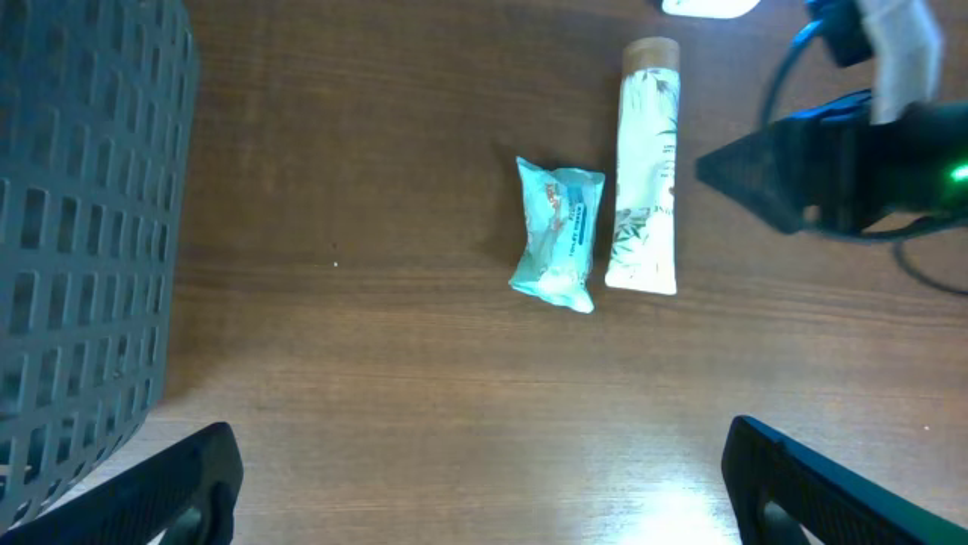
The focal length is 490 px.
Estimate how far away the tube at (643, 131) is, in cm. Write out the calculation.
True size ≈ 22.2 cm
Edge pixels: (640, 289), (646, 38)
Apparent size = √((646 - 640)² + (289 - 38)²) = 251 px
Depth = focal length × true size / apparent size = 490 × 22.2 / 251 = 43.3 cm
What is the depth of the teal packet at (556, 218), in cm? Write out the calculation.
True size ≈ 11.2 cm
Edge pixels: (550, 302), (561, 169)
Apparent size = √((561 - 550)² + (302 - 169)²) = 133 px
Depth = focal length × true size / apparent size = 490 × 11.2 / 133 = 41.3 cm
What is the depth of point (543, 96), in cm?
44.5
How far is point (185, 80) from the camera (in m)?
0.374
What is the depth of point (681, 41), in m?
0.466
